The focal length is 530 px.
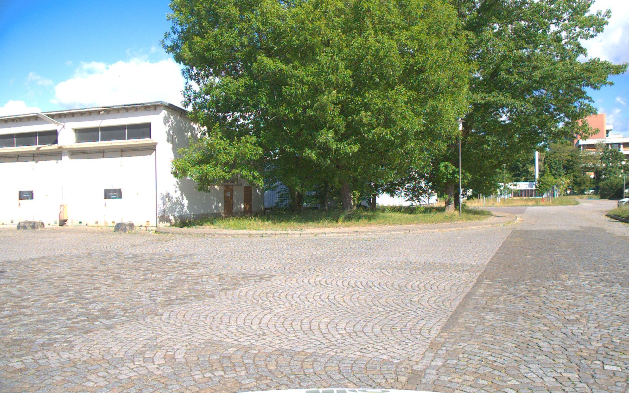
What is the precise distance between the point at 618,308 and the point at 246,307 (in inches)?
191

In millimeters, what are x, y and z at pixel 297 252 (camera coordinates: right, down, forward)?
(-589, 1524, 14247)

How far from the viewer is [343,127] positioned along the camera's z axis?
2464 cm

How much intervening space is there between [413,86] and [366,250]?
9817mm

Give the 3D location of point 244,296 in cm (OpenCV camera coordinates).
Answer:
(-114, 150, 806)

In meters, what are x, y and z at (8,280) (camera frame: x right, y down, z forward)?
(-6.10, 1.63, 10.38)

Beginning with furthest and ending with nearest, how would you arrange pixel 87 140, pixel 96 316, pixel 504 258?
pixel 87 140
pixel 504 258
pixel 96 316

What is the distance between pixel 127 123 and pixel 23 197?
802 cm

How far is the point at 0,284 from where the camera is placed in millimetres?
9717

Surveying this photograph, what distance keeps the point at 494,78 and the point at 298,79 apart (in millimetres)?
21434

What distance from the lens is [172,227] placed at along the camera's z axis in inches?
962

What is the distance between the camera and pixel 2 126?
2898 centimetres

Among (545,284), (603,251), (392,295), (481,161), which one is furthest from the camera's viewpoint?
(481,161)

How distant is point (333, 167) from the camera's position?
23380mm

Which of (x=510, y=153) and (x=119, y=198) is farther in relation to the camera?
(x=510, y=153)

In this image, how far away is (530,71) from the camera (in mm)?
31046

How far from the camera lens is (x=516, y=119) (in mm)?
35632

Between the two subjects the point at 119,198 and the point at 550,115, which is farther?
the point at 550,115

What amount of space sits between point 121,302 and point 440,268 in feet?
20.2

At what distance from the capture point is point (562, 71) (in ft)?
99.3

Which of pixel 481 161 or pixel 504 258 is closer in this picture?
pixel 504 258

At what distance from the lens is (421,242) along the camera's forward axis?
16.6 m

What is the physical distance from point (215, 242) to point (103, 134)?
15.0 metres
